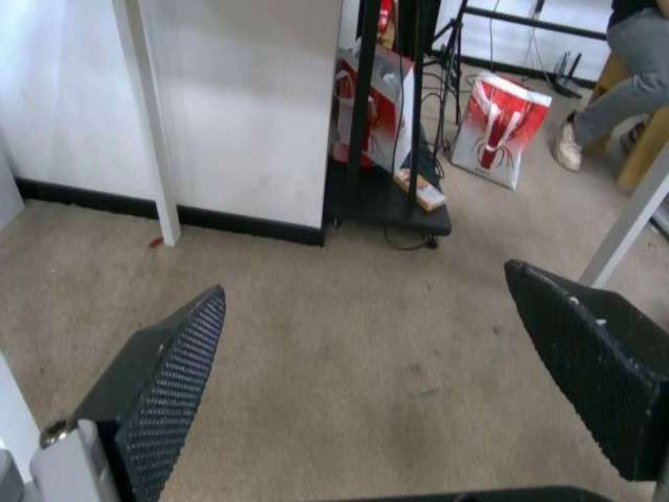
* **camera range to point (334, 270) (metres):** 0.983
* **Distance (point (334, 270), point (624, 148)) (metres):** 2.006
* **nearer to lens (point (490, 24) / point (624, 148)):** point (624, 148)
